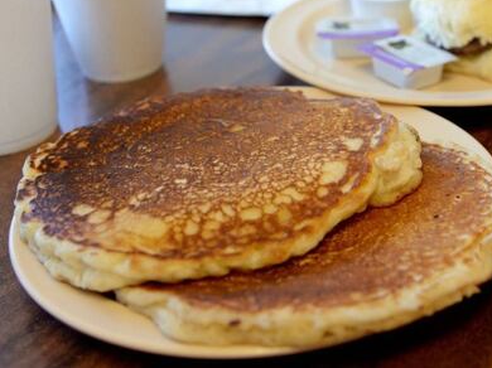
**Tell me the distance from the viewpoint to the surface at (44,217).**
0.622 m

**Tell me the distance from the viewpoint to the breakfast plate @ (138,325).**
0.586 m

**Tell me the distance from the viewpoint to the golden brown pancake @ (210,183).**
0.632 m

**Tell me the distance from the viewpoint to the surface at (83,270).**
0.598 m

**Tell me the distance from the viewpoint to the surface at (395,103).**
0.757 m

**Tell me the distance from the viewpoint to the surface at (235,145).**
0.664 m

